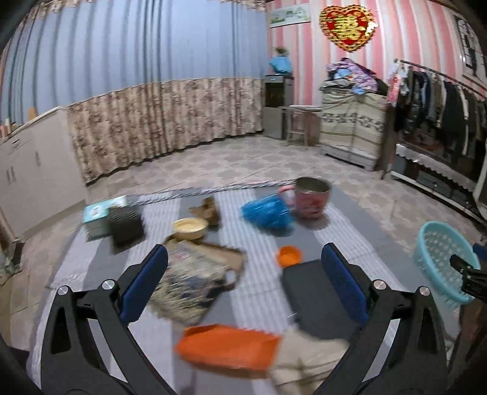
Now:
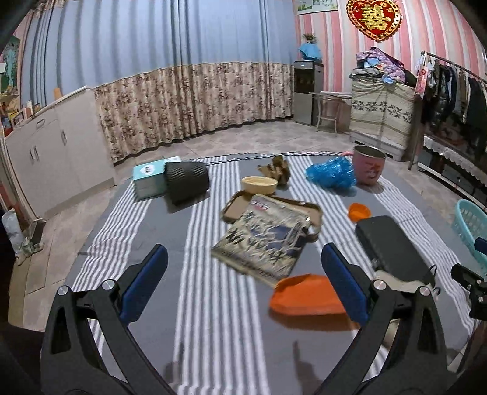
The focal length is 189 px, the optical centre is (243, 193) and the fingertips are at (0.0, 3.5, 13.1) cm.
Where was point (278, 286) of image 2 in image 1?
[186, 332]
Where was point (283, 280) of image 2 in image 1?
[190, 328]
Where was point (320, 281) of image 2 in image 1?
[228, 331]
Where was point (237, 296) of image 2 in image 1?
[156, 336]
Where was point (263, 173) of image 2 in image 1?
[197, 214]
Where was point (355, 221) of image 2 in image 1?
[281, 267]
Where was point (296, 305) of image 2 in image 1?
[198, 353]
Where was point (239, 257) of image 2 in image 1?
[158, 303]
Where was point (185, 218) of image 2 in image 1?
[124, 260]
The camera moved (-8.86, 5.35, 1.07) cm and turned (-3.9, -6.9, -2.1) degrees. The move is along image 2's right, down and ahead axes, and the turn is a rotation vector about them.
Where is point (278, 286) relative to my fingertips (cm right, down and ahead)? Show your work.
Same point in image 1: (186, 332)
Lens distortion: too large to triangulate
Depth ≈ 17.7 cm
Right of the camera ≈ 3.6 cm
Down from the camera ≈ 9.7 cm
Offset = (right, down, depth) - fingertips = (3.6, 9.7, 17.7) - (0.0, 3.5, 13.1) = (3.6, 6.2, 4.6) cm
Would the fingertips close on that exact spot? no
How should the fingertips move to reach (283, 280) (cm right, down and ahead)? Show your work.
Same point in image 1: (190, 328)
Lens distortion: too large to triangulate
Depth ≈ 18.0 cm
Right of the camera ≈ 4.3 cm
Down from the camera ≈ 9.2 cm
Offset = (right, down, depth) - fingertips = (4.3, 9.2, 18.0) - (0.0, 3.5, 13.1) = (4.3, 5.7, 4.9) cm
Would the fingertips close on that exact spot? no
